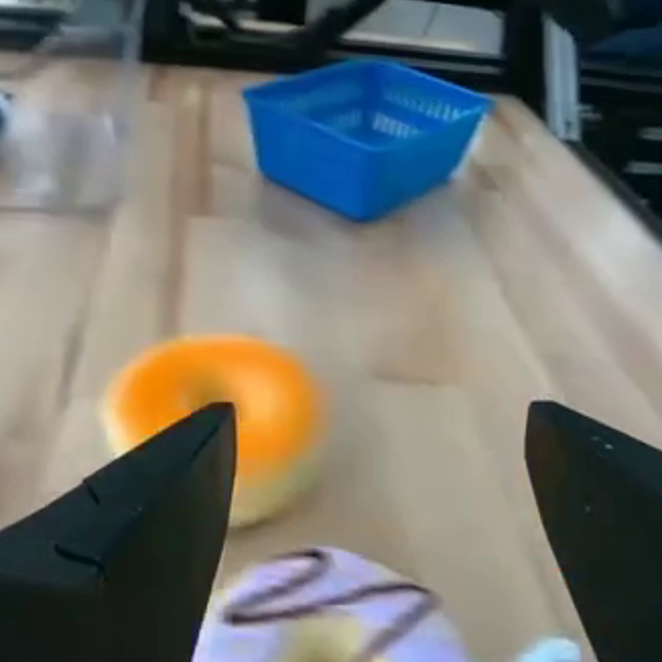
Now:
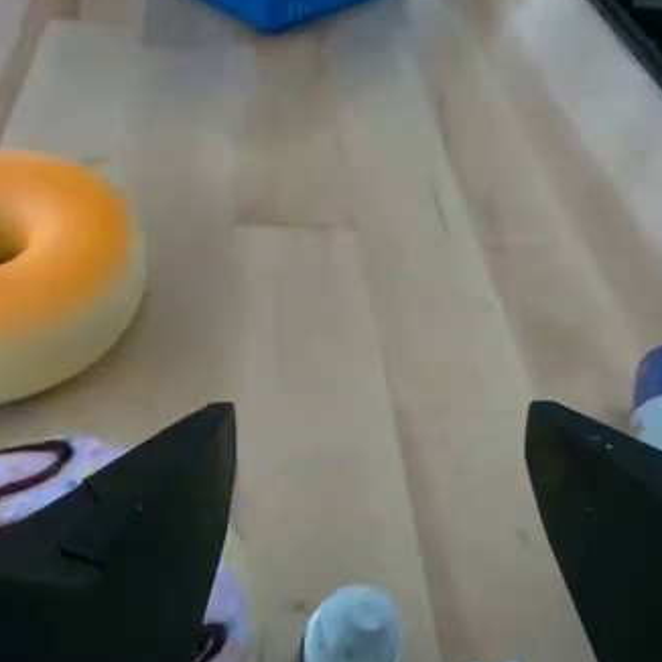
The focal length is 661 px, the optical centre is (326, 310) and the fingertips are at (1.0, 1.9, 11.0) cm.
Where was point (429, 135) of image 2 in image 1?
[497, 300]
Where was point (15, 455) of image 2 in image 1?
[286, 560]
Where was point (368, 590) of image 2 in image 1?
[567, 643]
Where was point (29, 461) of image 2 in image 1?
[299, 563]
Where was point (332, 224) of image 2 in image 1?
[438, 379]
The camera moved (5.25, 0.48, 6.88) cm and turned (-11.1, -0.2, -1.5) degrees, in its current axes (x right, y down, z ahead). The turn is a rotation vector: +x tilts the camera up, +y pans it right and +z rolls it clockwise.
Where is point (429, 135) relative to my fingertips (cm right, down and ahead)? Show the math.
In image 1: (497, 300)
Lens distortion: small
With the camera's turn undone = (497, 300) rotated by (11.1, 0.2, 1.5) degrees = (505, 175)
Parallax in x = 505 - 429 = 76 px
Pixels from centre = 505 - 326 = 179 px
Depth = (focal length · move right - pixels from centre · move ahead) / parallax = (661 · 5.25 - 179 · 6.88) / 76 = (3470.25 - 1231.52) / 76 = 2238.73 / 76 = 29.5 cm
Right of the camera = (x - centre x) · depth / focal length = (429 - 326) · 29.5 / 661 = 4.6 cm
Down from the camera = (y - centre y) · depth / focal length = (135 - 310) · 29.5 / 661 = -7.8 cm
From the fingertips = (right, down, depth) - fingertips = (4.6, -7.8, 29.5) - (1.0, 1.9, 11.0) = (3.6, -9.7, 18.5) cm
Would closing now pinch that exact spot? no
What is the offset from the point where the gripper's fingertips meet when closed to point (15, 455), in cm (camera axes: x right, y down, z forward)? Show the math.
In image 1: (286, 560)
Lens distortion: small
With the camera's turn undone = (286, 560) rotated by (11.1, 0.2, 1.5) degrees = (286, 421)
Parallax in x = 286 - 15 = 271 px
Pixels from centre = 286 - 326 = -40 px
Depth = (focal length · move right - pixels from centre · move ahead) / parallax = (661 · 5.25 - (-40) · 6.88) / 271 = (3470.25 - (-275.2)) / 271 = 3745.45 / 271 = 13.8 cm
Right of the camera = (x - centre x) · depth / focal length = (15 - 326) · 13.8 / 661 = -6.5 cm
Down from the camera = (y - centre y) · depth / focal length = (455 - 310) · 13.8 / 661 = 3.0 cm
From the fingertips = (right, down, depth) - fingertips = (-6.5, 3.0, 13.8) - (1.0, 1.9, 11.0) = (-7.5, 1.1, 2.8) cm
Would closing now pinch that exact spot? no
